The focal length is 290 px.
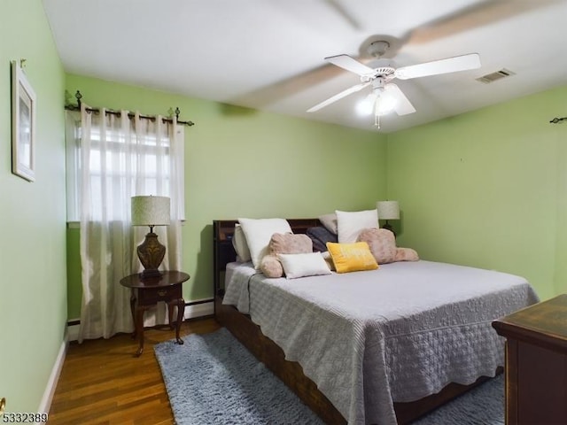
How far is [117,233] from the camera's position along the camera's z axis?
2.71 metres

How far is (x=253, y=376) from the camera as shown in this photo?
203cm

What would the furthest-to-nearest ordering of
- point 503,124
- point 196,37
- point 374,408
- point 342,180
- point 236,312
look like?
point 342,180 → point 503,124 → point 236,312 → point 196,37 → point 374,408

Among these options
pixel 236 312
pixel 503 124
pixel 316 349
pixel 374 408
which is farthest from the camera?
pixel 503 124

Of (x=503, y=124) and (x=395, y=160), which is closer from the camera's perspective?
(x=503, y=124)

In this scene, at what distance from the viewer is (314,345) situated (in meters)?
1.64

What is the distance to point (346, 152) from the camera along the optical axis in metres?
4.28

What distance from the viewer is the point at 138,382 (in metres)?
2.00

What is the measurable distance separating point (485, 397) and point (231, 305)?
198cm

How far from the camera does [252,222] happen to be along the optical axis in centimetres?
296

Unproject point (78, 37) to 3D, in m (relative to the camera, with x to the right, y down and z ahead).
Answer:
(-1.45, -1.24, 2.06)

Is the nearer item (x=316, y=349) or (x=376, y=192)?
(x=316, y=349)

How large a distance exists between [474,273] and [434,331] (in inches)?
44.6

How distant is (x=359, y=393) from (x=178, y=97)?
10.1ft

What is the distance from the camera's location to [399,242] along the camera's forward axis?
4.43m

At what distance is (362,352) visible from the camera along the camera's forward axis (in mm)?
1348

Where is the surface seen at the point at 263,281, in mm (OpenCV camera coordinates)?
(-159, 548, 2332)

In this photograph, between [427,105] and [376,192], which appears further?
[376,192]

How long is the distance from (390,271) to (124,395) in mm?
2213

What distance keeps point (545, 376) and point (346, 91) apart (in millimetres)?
2060

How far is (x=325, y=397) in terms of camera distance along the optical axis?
1558mm

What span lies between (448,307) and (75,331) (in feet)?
9.83

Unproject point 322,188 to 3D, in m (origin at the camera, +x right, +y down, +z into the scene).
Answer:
(0.55, -0.34, 4.07)
